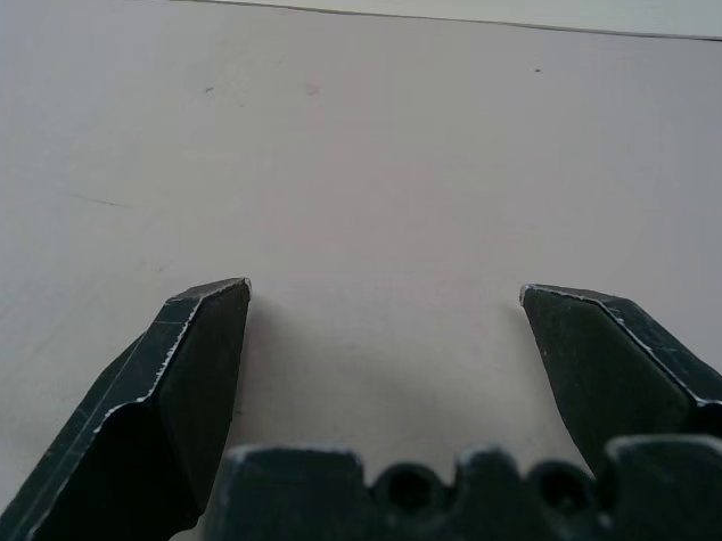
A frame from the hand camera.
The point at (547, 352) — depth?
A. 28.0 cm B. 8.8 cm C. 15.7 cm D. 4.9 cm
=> B
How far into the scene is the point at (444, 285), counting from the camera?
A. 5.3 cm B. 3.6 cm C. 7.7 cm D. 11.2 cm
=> D
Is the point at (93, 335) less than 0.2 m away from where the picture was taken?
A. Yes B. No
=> A
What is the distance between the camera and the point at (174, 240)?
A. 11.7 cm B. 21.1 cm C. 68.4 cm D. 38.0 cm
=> A
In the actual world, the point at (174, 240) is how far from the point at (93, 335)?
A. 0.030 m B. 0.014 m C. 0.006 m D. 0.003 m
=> A
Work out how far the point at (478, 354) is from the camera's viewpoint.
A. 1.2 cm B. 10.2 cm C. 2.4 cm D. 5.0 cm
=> B
